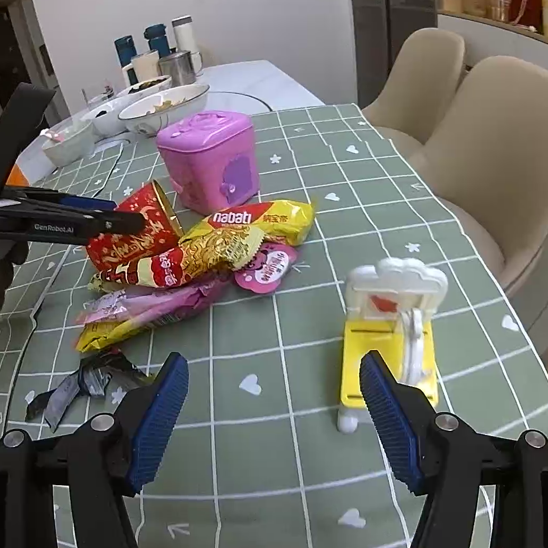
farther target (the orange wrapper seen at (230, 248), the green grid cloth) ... the orange wrapper
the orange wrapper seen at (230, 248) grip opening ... 2.8 centimeters
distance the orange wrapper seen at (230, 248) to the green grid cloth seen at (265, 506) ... 17.0 centimeters
